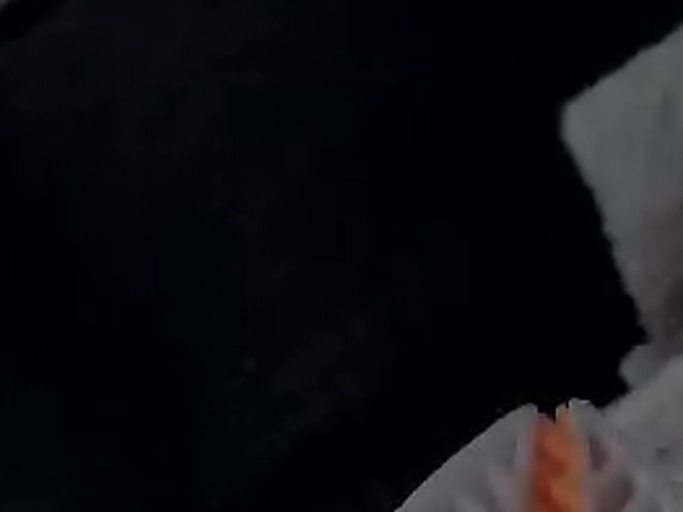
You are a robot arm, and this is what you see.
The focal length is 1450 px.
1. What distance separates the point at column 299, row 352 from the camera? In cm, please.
Depth: 28.2 centimeters.
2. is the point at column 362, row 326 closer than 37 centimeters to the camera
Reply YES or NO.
YES
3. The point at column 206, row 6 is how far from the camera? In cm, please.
I'd estimate 31.2 centimeters.
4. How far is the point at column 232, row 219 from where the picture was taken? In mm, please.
Looks like 298 millimeters.
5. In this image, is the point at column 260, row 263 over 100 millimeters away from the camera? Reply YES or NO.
YES
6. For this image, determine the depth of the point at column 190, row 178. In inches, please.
It's 12.1 inches away.
